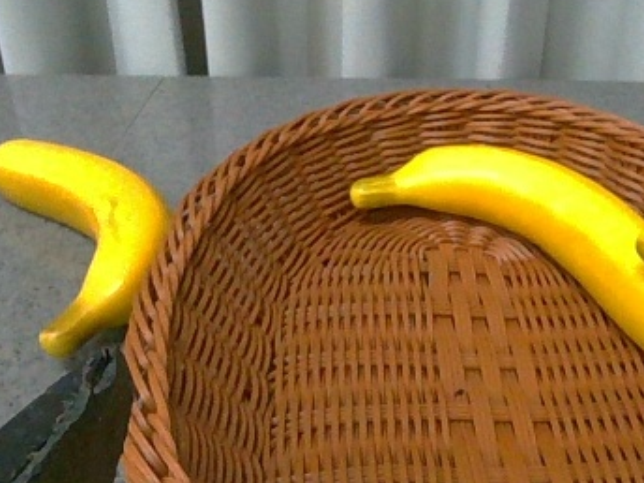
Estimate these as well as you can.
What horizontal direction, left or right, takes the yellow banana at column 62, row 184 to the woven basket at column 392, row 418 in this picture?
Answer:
right
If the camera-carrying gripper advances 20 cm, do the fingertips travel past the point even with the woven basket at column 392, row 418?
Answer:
Yep.
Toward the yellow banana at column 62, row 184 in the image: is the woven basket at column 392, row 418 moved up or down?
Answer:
up
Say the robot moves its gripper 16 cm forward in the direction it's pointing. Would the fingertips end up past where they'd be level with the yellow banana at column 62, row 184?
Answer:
Nope.
